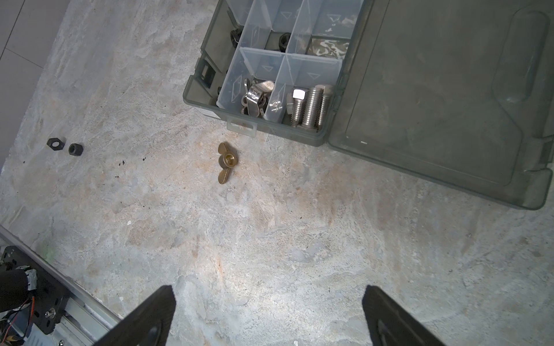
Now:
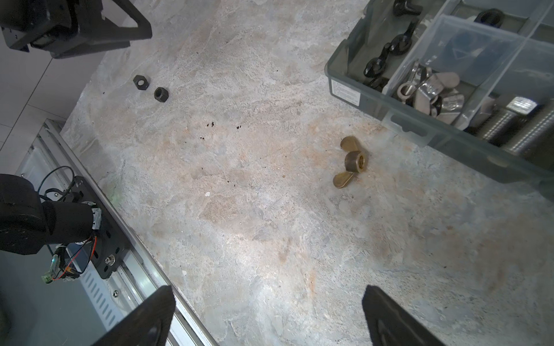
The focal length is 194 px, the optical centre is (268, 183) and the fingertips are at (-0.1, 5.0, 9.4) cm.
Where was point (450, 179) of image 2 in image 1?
[291, 153]
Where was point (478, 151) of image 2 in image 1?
[288, 131]
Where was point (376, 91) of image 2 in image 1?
[216, 107]
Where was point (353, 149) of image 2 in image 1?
[223, 152]
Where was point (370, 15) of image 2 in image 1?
[205, 53]
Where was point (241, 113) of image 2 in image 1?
[144, 147]
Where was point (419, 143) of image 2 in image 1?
[267, 134]
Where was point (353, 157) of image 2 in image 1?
[222, 158]
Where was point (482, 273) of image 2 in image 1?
[322, 213]
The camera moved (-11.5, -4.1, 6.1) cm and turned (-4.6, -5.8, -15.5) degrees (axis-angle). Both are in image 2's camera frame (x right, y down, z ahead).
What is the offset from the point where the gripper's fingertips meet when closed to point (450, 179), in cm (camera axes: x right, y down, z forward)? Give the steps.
In image 1: (291, 153)
Lens distortion: small
Corrected for the turn = (291, 153) rotated by (4.6, 5.8, 15.5) degrees = (321, 146)
Disparity in x = 321 − 450 = -129 px
Pixels from centre = 321 − 268 = 53 px
Depth = (focal length × move right − pixels from centre × move ahead) ÷ disparity = (194 × (-11.5) − 53 × 6.1) ÷ (-129) = (-2231 − 323.3) ÷ (-129) = -2554.3 ÷ (-129) = 19.8 cm
Right of the camera ≈ 18.7 cm
Down from the camera ≈ -0.5 cm
From the fingertips = (right, down, depth) − fingertips = (18.7, -0.5, 19.8) − (-0.1, 5.0, 9.4) = (18.8, -5.5, 10.4) cm
Between the fingers? no
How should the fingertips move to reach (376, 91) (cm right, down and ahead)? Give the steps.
In image 1: (216, 107)
Lens distortion: small
Corrected for the turn = (216, 107) rotated by (4.6, 5.8, 15.5) degrees = (259, 81)
Disparity in x = 259 − 376 = -117 px
Pixels from centre = 259 − 268 = -9 px
Depth = (focal length × move right − pixels from centre × move ahead) ÷ disparity = (194 × (-11.5) − (-9) × 6.1) ÷ (-117) = (-2231 − (-54.9)) ÷ (-117) = -2176.1 ÷ (-117) = 18.6 cm
Right of the camera ≈ 10.4 cm
Down from the camera ≈ -8.3 cm
From the fingertips = (right, down, depth) − fingertips = (10.4, -8.3, 18.6) − (-0.1, 5.0, 9.4) = (10.5, -13.3, 9.2) cm
Between the fingers? no
